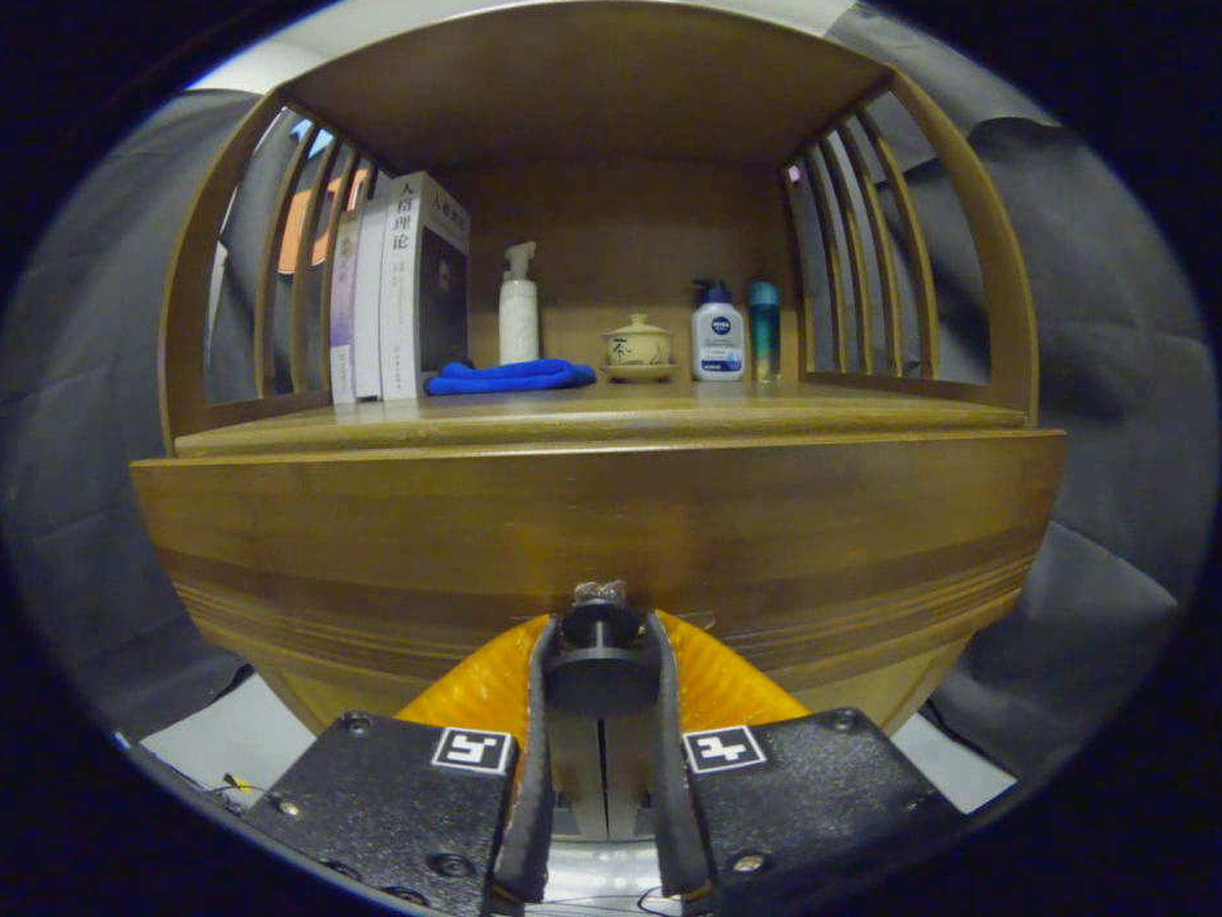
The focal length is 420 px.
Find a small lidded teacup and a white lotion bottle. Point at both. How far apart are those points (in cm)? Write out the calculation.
Small lidded teacup: pixel (637, 346), depth ≈ 41.2 cm
White lotion bottle: pixel (716, 331), depth ≈ 44.6 cm
Gap across the image ≈ 10.0 cm
Depth gap = 44.6 - 41.2 = 3.4 cm
Total distance = sqrt(gap across the image^2 + depth gap^2) = sqrt(10.0^2 + 3.4^2) = 10.6 cm
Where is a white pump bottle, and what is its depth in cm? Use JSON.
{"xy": [518, 308], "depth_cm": 42.9}
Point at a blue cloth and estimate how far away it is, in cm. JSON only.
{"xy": [509, 375], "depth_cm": 35.8}
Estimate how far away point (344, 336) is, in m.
0.321
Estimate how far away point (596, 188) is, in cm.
42.7
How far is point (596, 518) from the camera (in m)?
0.146
